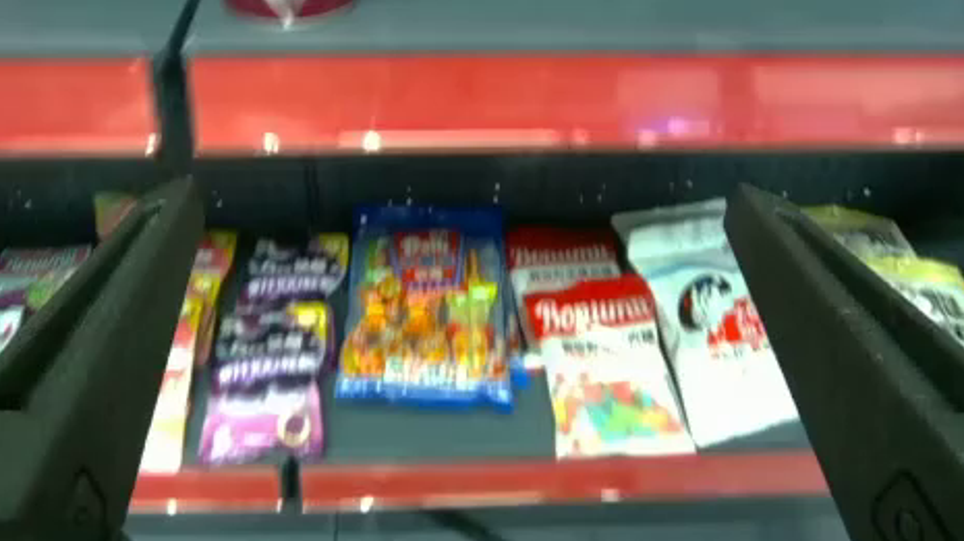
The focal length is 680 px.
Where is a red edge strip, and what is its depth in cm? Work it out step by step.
Pixel: (531, 100)
Edge pixels: (635, 54), (636, 148)
Size in the image = √((636 − 635)² + (148 − 54)²) = 94 px
Actual size ≈ 4.1 cm
Depth = focal length × actual size ÷ size in the image = 680 × 4.1 ÷ 94 = 29.7 cm
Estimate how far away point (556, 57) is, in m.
0.290
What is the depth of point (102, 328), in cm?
8.9
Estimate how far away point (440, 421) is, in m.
0.605
